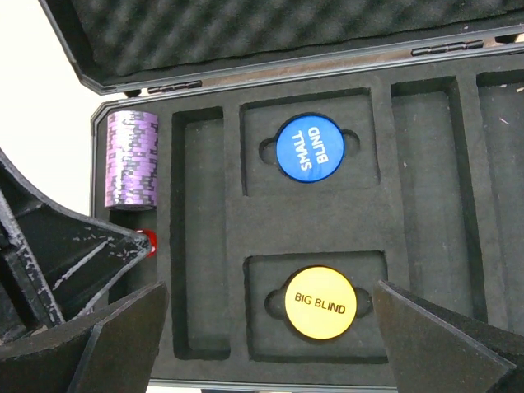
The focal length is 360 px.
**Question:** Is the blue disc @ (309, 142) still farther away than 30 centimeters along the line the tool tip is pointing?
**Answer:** no

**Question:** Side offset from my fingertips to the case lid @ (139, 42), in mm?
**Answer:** Probably 96 millimeters to the left.

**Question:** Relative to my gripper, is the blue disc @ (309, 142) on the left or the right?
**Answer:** The answer is right.

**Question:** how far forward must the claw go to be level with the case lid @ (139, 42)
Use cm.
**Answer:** 19.0 centimeters more.

